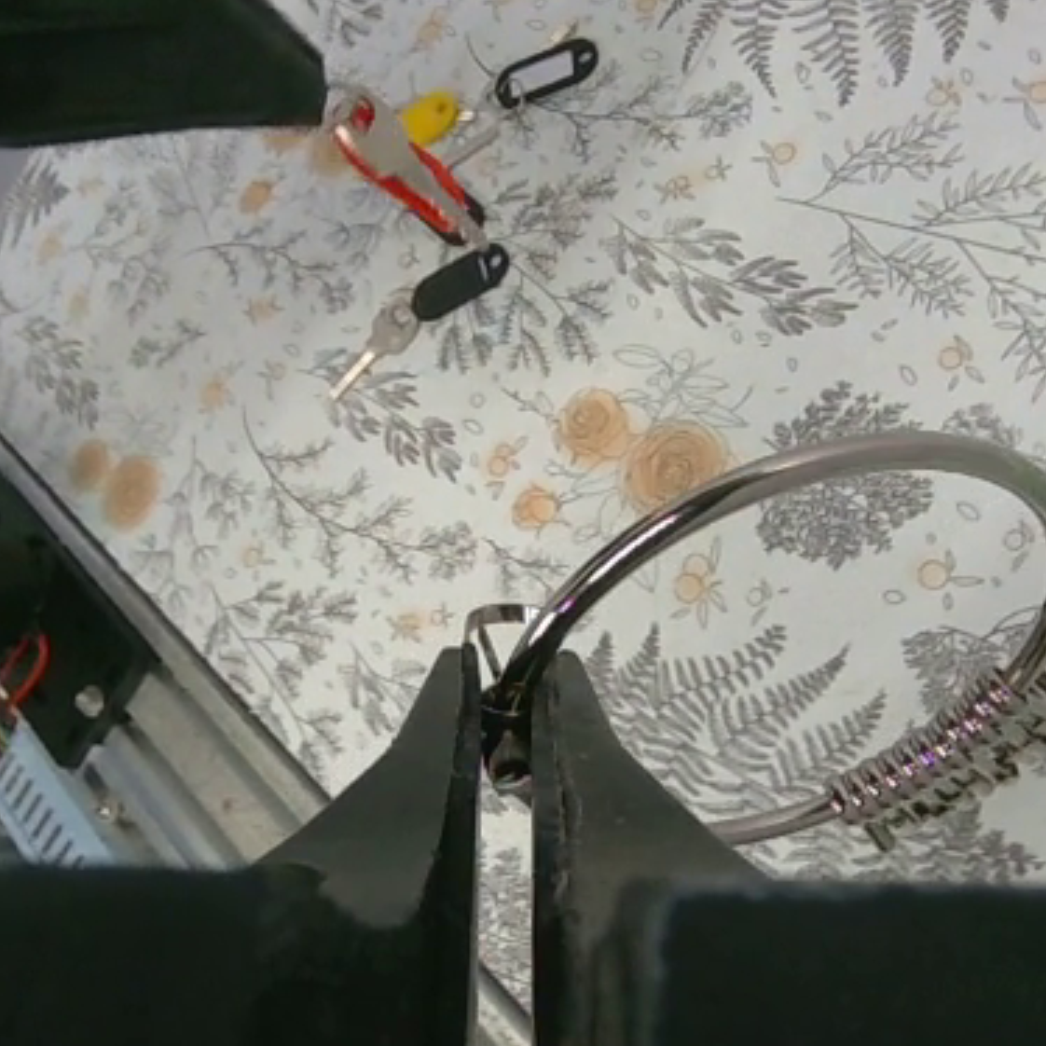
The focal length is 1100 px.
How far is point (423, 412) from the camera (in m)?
0.46
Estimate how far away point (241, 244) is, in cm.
54.8
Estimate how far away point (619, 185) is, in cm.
43.9
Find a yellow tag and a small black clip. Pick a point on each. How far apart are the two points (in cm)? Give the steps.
Yellow tag: pixel (437, 124), depth ≈ 49.4 cm
Small black clip: pixel (580, 54), depth ≈ 46.4 cm
Offset in the image plane ≈ 6.6 cm
Depth offset = 49.4 - 46.4 = 3.0 cm
Straight-line distance = sqrt(offset in the image plane^2 + depth offset^2) = sqrt(6.6^2 + 3.0^2) = 7.2 cm
